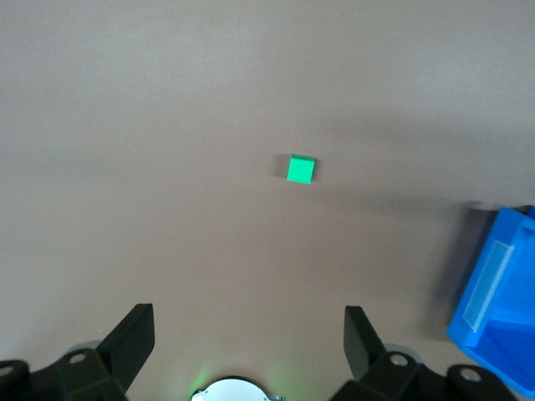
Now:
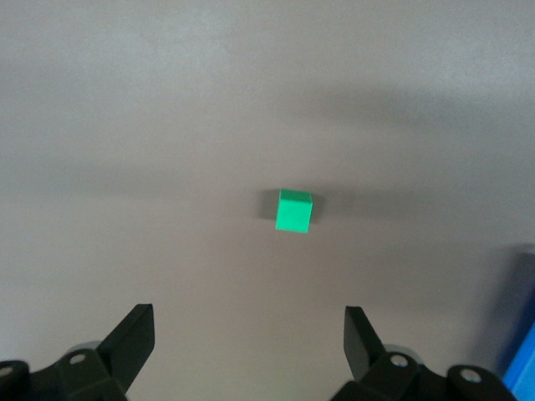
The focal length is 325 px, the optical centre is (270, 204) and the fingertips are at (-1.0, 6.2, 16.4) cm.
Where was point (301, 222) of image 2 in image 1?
[306, 175]
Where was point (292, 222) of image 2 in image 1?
[299, 175]
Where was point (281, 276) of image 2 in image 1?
[289, 220]
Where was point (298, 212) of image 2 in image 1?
[304, 168]
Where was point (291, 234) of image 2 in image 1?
[298, 184]
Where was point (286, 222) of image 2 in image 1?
[294, 175]
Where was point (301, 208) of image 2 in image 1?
[306, 165]
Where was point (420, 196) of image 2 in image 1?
[396, 163]
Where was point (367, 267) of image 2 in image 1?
[355, 216]
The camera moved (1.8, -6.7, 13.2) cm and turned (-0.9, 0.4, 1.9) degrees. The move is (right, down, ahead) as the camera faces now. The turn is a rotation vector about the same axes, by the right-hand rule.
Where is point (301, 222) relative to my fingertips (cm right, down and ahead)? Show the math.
In image 1: (306, 175)
Lens distortion: small
Without the rotation = (306, 175) rotated by (0.9, -0.4, -1.9) degrees = (303, 169)
Disparity in y = 169 - 222 = -53 px
Pixels from centre = 169 - 204 = -35 px
Depth = (focal length * move down - pixels from centre * move ahead) / disparity = (325 * (-6.7) - (-35) * 13.2) / (-53) = (-2177.5 - (-462)) / (-53) = -1715.5 / (-53) = 32.4 cm
Right of the camera = (x - centre x) * depth / focal length = (301 - 270) * 32.4 / 325 = 3.1 cm
Down from the camera = (y - centre y) * depth / focal length = (222 - 204) * 32.4 / 325 = 1.8 cm
From the fingertips = (right, down, depth) - fingertips = (3.1, 1.8, 32.4) - (-1.0, 6.2, 16.4) = (4.1, -4.4, 16.0) cm
Is that point where the fingertips would close? no
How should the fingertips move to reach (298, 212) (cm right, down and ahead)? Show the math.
In image 1: (304, 168)
Lens distortion: small
Without the rotation = (304, 168) rotated by (0.9, -0.4, -1.9) degrees = (300, 162)
Disparity in y = 162 - 212 = -50 px
Pixels from centre = 162 - 204 = -42 px
Depth = (focal length * move down - pixels from centre * move ahead) / disparity = (325 * (-6.7) - (-42) * 13.2) / (-50) = (-2177.5 - (-554.4)) / (-50) = -1623.1 / (-50) = 32.5 cm
Right of the camera = (x - centre x) * depth / focal length = (298 - 270) * 32.5 / 325 = 2.8 cm
Down from the camera = (y - centre y) * depth / focal length = (212 - 204) * 32.5 / 325 = 0.8 cm
From the fingertips = (right, down, depth) - fingertips = (2.8, 0.8, 32.5) - (-1.0, 6.2, 16.4) = (3.8, -5.4, 16.1) cm
Is that point where the fingertips would close? no
